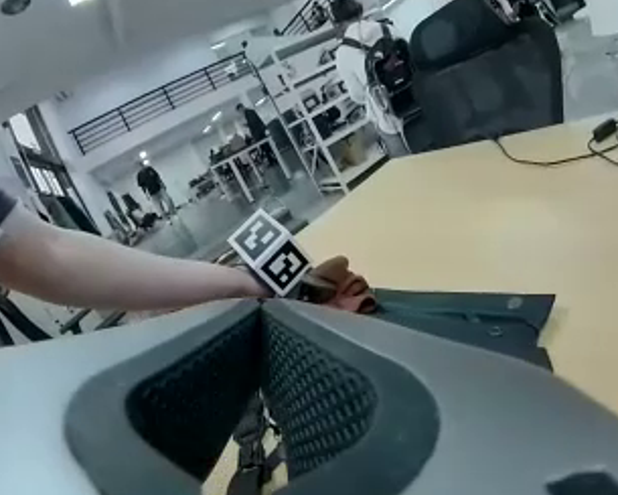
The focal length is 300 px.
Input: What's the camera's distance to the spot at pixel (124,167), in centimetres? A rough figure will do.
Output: Roughly 342 cm
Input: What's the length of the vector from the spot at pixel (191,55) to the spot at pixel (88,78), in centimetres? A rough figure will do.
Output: Roughly 144 cm
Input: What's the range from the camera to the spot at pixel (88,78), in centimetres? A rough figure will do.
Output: Roughly 243 cm
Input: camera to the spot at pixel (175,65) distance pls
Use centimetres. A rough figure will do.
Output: Roughly 325 cm
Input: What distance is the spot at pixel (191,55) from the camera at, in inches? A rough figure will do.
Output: Roughly 130 in
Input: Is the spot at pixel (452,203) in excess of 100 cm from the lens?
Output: No
